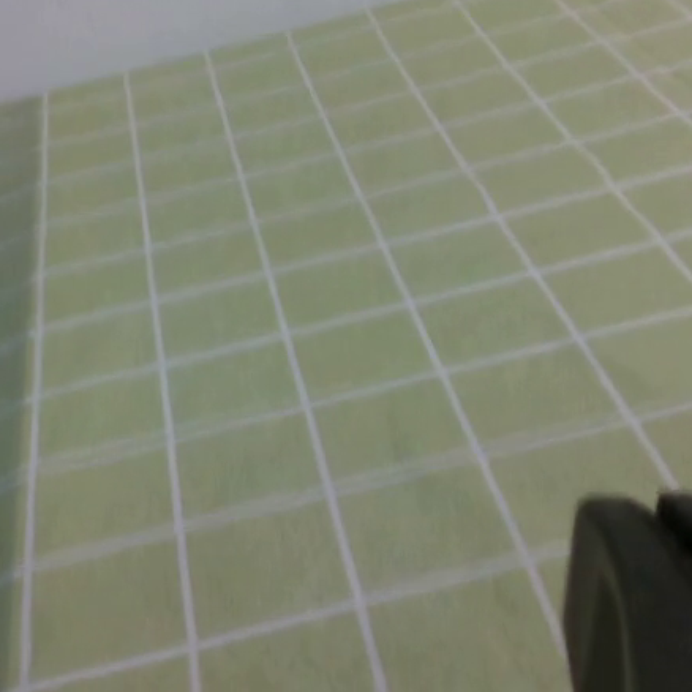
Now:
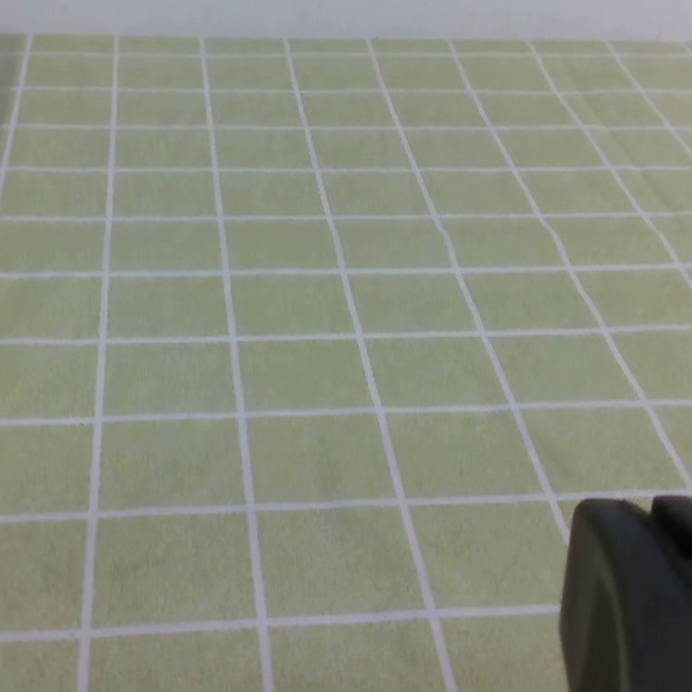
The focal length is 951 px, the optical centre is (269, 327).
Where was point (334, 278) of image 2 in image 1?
[375, 254]
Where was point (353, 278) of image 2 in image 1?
[394, 249]
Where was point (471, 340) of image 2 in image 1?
[524, 282]
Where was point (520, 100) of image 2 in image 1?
[533, 30]
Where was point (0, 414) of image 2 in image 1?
[79, 455]
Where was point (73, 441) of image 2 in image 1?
[150, 464]
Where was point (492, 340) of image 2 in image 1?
[545, 277]
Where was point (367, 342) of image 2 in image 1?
[418, 307]
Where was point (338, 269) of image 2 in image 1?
[378, 243]
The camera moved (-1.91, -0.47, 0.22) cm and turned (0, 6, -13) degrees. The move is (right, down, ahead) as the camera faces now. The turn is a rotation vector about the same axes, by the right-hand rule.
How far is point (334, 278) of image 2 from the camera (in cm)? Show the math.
Match in image 1: (375, 254)
Lens distortion: small
Without the rotation = (375, 254) rotated by (0, -6, 13) degrees = (289, 269)
Shift in x = 289 − 334 = -45 px
Pixels from centre = 289 − 269 = 20 px
Depth = (focal length × move right − pixels from centre × move ahead) ÷ shift = (951 × (-1.91) − 20 × 0.22) ÷ (-45) = (-1816.41 − 4.4) ÷ (-45) = -1820.81 ÷ (-45) = 40.5 cm
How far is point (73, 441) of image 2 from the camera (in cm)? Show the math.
Match in image 1: (150, 464)
Lens distortion: small
Without the rotation = (150, 464) rotated by (0, -6, 13) degrees = (19, 424)
Shift in x = 19 − 73 = -54 px
Pixels from centre = 19 − 269 = -250 px
Depth = (focal length × move right − pixels from centre × move ahead) ÷ shift = (951 × (-1.91) − (-250) × 0.22) ÷ (-54) = (-1816.41 − (-55)) ÷ (-54) = -1761.41 ÷ (-54) = 32.6 cm
